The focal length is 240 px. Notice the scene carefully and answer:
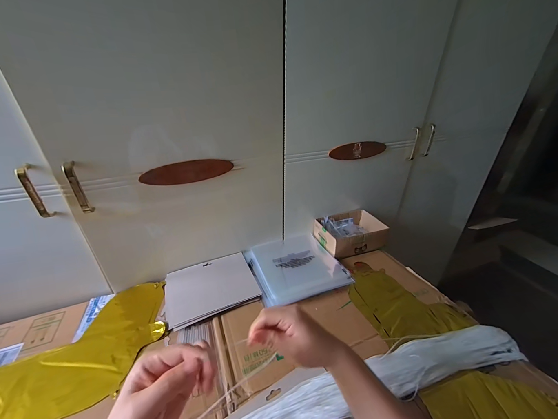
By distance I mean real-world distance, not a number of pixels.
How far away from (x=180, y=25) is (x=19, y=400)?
83.2 centimetres

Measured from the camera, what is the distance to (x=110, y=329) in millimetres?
494

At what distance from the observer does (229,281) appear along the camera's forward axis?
1.927 feet

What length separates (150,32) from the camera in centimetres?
58.4

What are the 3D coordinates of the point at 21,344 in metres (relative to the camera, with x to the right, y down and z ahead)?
(-0.508, 0.265, 0.465)

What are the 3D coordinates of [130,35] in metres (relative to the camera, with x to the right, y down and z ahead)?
(-0.357, -0.418, 0.567)

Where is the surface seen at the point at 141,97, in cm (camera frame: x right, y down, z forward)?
(-36.5, -29.6, 62.4)

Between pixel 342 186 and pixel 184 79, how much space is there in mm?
612

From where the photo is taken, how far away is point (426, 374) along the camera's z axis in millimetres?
411

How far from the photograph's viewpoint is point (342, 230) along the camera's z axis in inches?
29.03

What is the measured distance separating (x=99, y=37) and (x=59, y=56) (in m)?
0.095

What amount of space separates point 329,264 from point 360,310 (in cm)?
19.9

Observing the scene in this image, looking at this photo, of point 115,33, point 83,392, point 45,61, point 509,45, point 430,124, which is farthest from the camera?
point 509,45

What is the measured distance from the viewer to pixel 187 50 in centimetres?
63.8

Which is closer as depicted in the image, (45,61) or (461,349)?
(461,349)

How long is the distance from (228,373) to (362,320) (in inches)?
11.47

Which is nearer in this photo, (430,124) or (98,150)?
(98,150)

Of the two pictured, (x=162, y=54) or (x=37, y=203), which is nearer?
(x=37, y=203)

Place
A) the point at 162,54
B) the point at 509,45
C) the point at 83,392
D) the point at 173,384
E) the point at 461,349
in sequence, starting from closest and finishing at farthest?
the point at 173,384, the point at 83,392, the point at 461,349, the point at 162,54, the point at 509,45

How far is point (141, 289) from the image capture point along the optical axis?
58.3 centimetres

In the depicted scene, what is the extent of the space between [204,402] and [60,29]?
76.4 centimetres

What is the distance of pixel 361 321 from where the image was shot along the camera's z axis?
20.03 inches

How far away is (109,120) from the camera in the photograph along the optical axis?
1.932 feet
